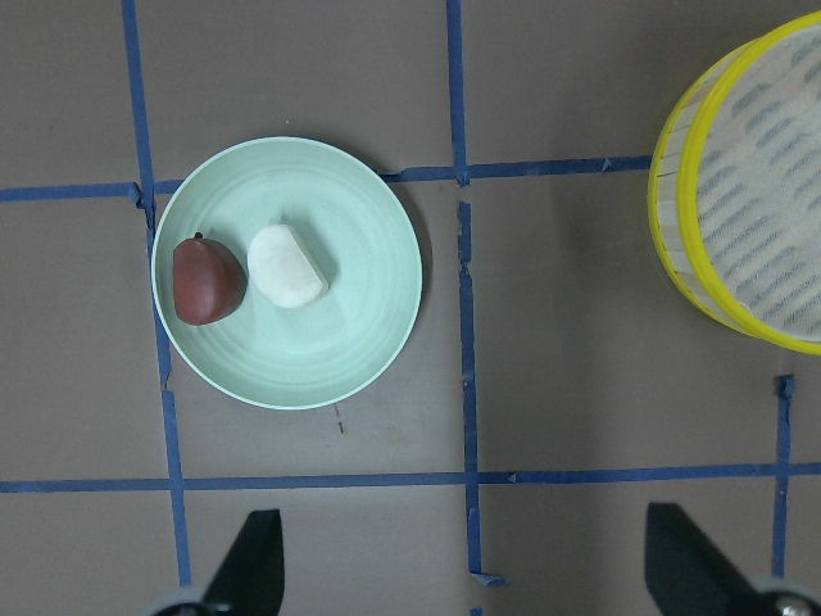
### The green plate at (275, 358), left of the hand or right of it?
Left.

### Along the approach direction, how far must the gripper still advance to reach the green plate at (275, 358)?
12.0 inches.

